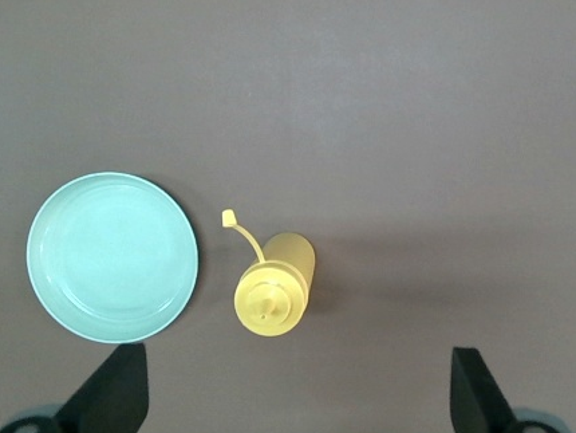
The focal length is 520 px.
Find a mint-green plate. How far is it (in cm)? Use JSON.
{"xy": [113, 250], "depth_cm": 60.6}
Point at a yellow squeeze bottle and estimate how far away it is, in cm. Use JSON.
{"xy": [271, 296], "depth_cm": 44.0}
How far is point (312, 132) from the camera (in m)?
0.60
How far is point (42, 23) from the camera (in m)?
0.60
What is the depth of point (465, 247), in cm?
60.5
